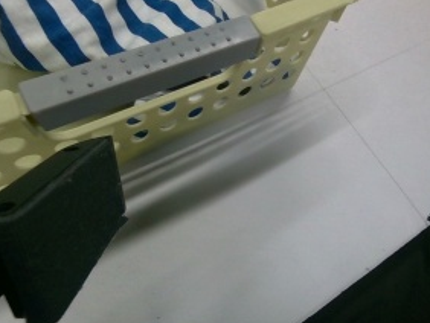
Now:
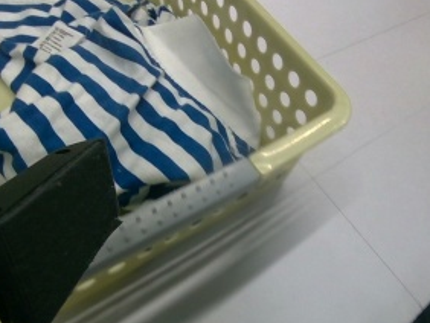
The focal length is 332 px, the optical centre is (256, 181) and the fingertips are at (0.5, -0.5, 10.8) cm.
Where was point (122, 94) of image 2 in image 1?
out of view
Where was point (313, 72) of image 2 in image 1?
out of view
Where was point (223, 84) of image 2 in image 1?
out of view
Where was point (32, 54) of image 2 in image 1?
out of view
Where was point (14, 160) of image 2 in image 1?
[2, 24]
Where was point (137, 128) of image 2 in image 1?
[136, 8]
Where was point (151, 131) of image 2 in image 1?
[151, 12]
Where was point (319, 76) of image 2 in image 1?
out of view
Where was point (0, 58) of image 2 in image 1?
out of view
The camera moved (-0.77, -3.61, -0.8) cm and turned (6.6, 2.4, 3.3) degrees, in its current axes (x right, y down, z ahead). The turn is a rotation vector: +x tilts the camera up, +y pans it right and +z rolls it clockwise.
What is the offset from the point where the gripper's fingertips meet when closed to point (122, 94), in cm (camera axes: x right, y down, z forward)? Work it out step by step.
In image 1: out of view, so can't triangulate
Depth by eye ≈ 18.8 cm
Right of the camera = (x - centre x) * depth / focal length = (122 - 256) * 18.8 / 332 = -7.6 cm
Down from the camera = (y - centre y) * depth / focal length = (94 - 181) * 18.8 / 332 = -4.9 cm
Offset = (right, down, depth) - fingertips = (-7.6, -4.9, 18.8) - (0.5, -0.5, 10.8) = (-8.1, -4.4, 8.0) cm
If I closed now, would that point be between the fingertips? no
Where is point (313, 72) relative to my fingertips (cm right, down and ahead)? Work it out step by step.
In image 1: out of view, so can't triangulate
Depth by eye ≈ 16.8 cm
Right of the camera = (x - centre x) * depth / focal length = (313 - 256) * 16.8 / 332 = 2.9 cm
Down from the camera = (y - centre y) * depth / focal length = (72 - 181) * 16.8 / 332 = -5.5 cm
Offset = (right, down, depth) - fingertips = (2.9, -5.5, 16.8) - (0.5, -0.5, 10.8) = (2.4, -5.0, 6.0) cm
If I closed now, would that point be between the fingertips? no
